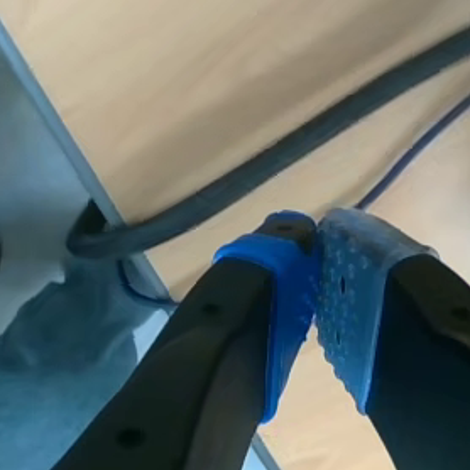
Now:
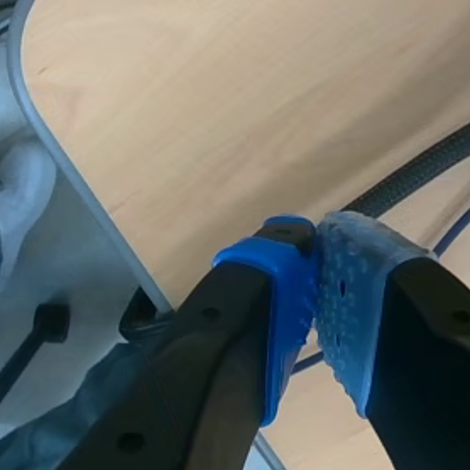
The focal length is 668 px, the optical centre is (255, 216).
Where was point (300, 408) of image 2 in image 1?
hidden
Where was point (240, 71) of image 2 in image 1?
out of view
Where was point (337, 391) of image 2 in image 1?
hidden
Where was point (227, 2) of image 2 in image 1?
out of view
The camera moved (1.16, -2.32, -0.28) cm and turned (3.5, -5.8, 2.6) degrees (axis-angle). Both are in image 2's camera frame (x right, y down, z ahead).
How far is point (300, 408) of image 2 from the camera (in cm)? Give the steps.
Match in image 1: hidden, so can't triangulate
Estimated depth ≈ 37.9 cm
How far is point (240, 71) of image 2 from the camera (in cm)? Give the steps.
Match in image 1: out of view, so can't triangulate
Estimated depth ≈ 31.9 cm
